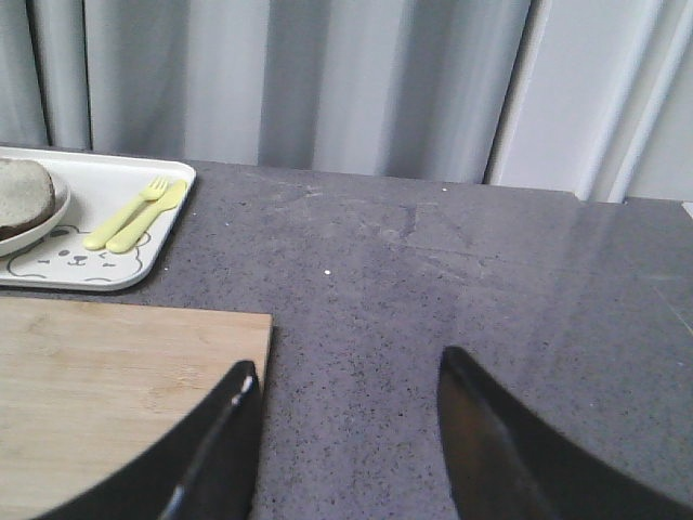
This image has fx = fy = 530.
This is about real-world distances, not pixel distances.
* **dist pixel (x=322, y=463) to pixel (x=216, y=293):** 7.8 inches
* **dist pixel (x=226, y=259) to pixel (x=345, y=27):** 13.1 inches
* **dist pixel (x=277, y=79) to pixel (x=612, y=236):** 18.2 inches
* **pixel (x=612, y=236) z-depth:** 25.8 inches
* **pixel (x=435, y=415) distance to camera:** 4.1 inches
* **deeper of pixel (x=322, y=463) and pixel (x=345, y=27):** pixel (x=345, y=27)
